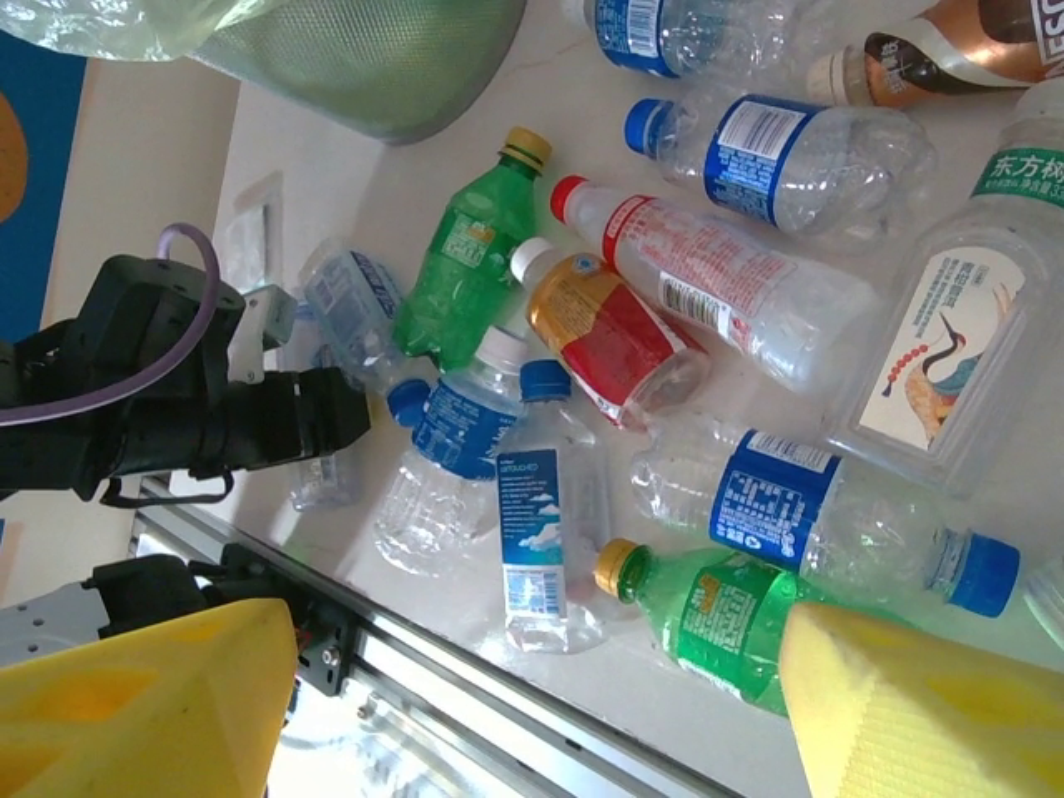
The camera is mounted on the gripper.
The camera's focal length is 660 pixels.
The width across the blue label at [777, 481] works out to 4.1 centimetres.
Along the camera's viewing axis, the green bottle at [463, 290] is 41.5 centimetres out.
